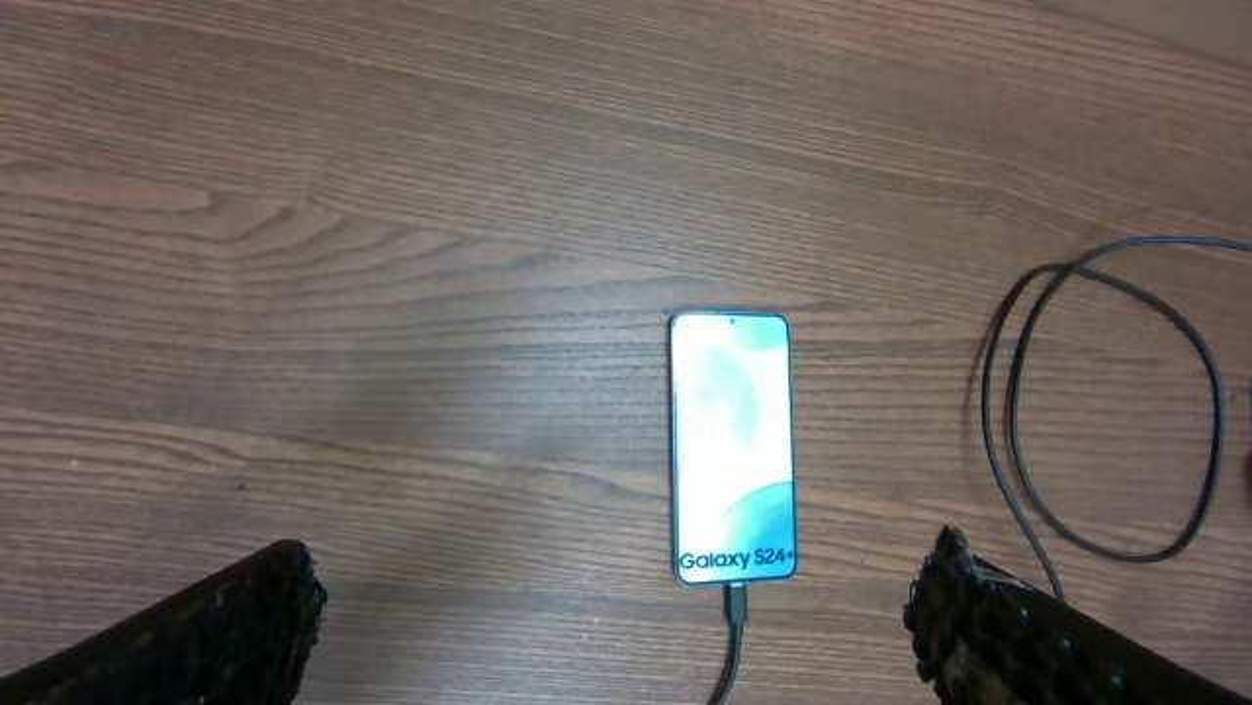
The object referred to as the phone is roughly 16cm long.
